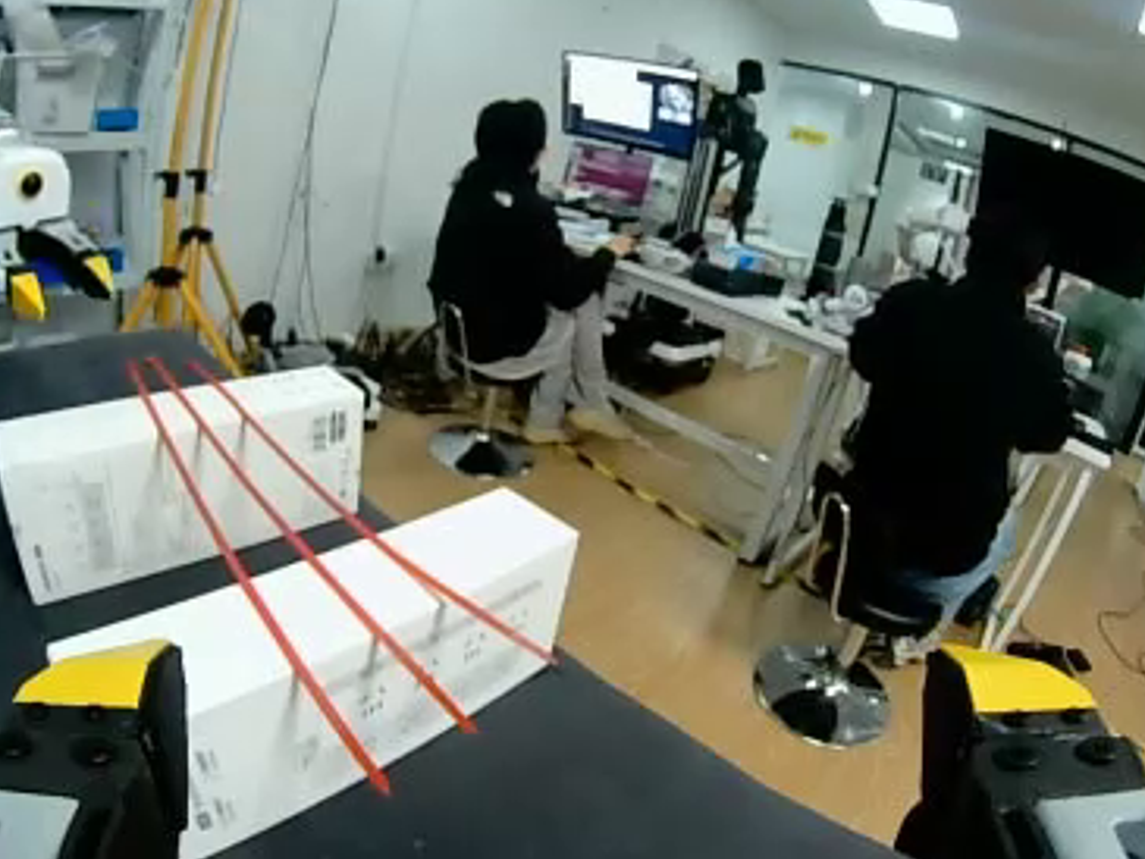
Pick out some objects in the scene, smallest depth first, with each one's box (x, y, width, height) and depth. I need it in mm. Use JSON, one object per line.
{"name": "black stool", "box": [753, 483, 188, 266], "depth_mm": 1378}
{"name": "white desk", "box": [612, 260, 244, 301], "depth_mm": 1796}
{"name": "black stool", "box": [430, 304, 103, 176], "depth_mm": 2278}
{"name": "computer monitor", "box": [562, 53, 138, 107], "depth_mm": 2449}

